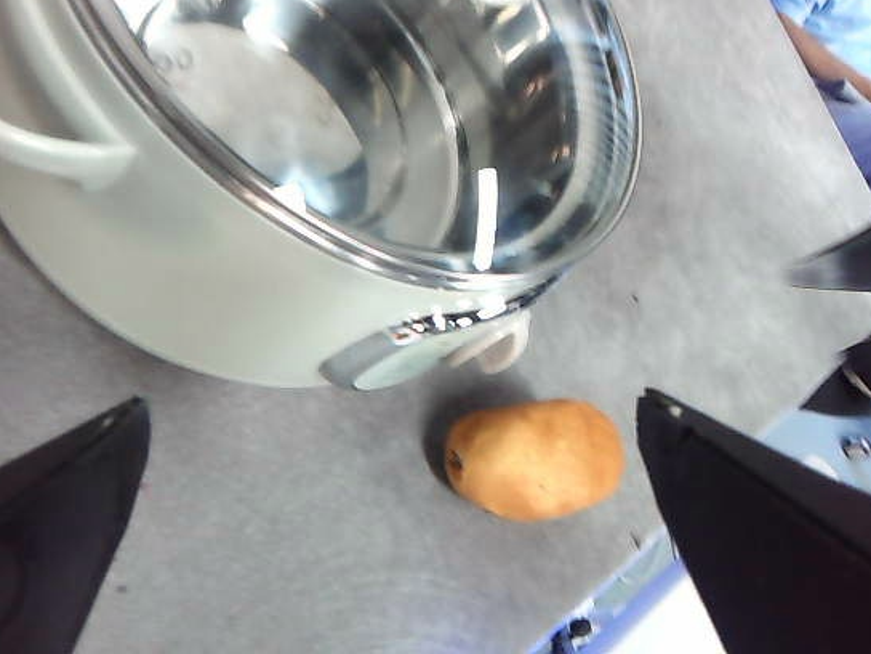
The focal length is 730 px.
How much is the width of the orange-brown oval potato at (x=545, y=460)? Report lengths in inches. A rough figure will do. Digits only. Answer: 2
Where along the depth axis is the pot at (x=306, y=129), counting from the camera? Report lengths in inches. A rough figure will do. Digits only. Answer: 15
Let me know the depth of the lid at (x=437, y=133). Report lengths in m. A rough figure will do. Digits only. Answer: 0.38
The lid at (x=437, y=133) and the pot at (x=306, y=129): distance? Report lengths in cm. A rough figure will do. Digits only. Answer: 7
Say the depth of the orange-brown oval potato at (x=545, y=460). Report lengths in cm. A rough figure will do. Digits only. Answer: 35
